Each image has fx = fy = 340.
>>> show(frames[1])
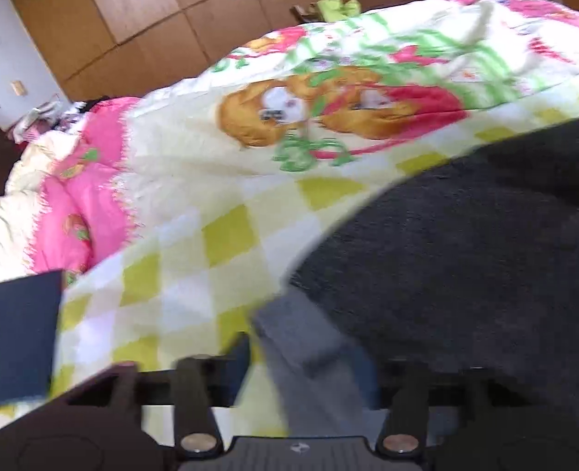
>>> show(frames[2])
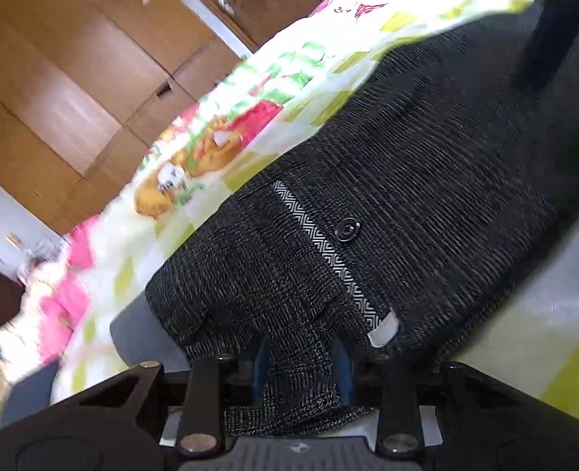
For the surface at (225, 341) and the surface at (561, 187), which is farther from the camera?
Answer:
the surface at (225, 341)
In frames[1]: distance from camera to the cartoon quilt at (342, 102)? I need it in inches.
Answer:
18.6 inches
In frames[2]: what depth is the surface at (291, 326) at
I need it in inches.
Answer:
6.3 inches
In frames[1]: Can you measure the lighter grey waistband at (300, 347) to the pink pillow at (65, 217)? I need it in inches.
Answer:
18.8 inches
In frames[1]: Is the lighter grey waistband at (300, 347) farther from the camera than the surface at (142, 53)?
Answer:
no
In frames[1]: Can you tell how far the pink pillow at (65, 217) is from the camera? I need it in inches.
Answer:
19.1 inches
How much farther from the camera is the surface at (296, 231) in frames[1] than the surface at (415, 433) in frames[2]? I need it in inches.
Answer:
9.7 inches
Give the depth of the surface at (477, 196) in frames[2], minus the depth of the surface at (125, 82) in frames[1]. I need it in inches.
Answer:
-62.0 inches
